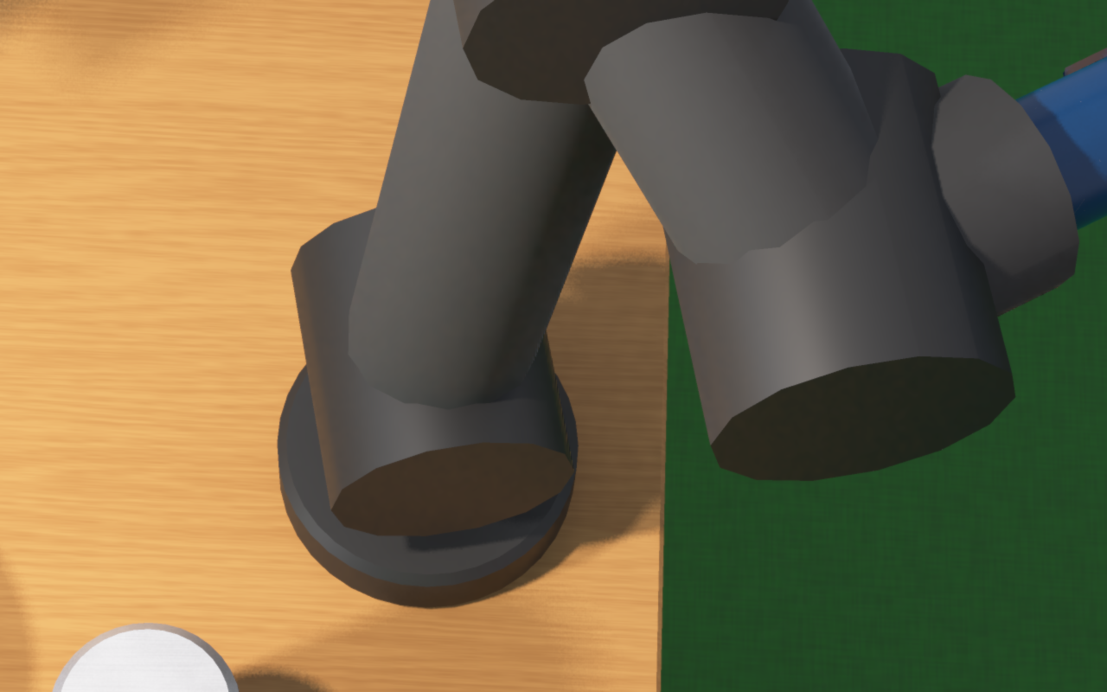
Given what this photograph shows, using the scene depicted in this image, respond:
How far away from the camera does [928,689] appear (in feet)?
7.45

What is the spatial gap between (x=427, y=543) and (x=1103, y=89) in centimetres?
42.4

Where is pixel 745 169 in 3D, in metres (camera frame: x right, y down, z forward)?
(0.058, -0.053, 0.983)

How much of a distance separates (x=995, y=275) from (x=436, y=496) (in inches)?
13.40

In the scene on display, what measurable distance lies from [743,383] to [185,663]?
1.159 ft

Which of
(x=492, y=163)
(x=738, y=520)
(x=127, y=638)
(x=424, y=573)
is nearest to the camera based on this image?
(x=492, y=163)

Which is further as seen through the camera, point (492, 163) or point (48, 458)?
point (48, 458)

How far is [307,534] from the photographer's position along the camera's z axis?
1374 millimetres

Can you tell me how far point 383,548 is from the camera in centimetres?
136.3

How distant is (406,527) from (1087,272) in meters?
1.18

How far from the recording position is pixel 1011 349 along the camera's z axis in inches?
93.58

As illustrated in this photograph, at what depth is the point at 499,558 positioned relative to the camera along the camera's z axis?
1365mm

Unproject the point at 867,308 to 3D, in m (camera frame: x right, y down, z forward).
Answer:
(0.094, -0.011, 0.981)

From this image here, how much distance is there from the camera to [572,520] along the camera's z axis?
141.0 centimetres

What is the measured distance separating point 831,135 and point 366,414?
32.8 cm

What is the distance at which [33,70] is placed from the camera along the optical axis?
1.48 m

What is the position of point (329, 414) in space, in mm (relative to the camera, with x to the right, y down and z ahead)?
(-87, 27, 1280)

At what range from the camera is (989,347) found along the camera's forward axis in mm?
997

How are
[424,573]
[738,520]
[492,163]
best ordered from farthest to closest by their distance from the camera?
1. [738,520]
2. [424,573]
3. [492,163]

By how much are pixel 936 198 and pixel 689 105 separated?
8.8cm

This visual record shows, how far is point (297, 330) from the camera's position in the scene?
1.44 meters

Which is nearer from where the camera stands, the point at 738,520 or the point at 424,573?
the point at 424,573

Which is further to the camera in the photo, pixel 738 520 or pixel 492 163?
pixel 738 520
